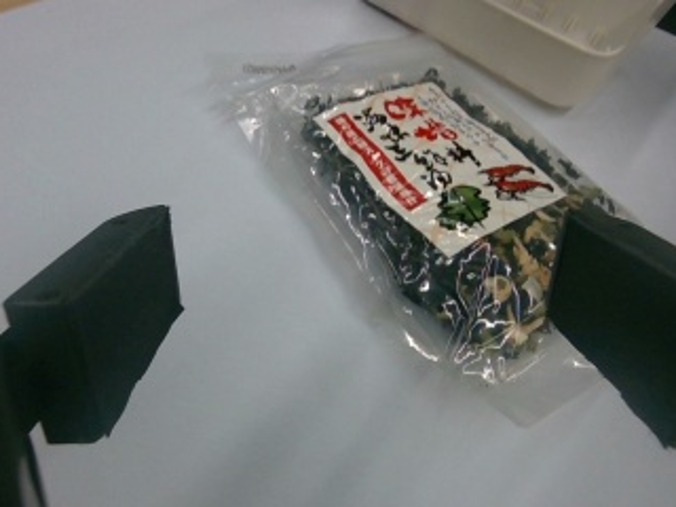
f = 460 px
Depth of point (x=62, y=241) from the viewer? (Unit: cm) 21.9 cm.
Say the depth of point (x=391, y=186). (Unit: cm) 24.9 cm.
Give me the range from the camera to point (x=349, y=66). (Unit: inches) 12.6 in.
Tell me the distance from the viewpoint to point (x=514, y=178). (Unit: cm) 26.2 cm.
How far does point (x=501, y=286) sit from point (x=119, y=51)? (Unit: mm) 290 mm.
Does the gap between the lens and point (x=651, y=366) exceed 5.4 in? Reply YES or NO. NO.
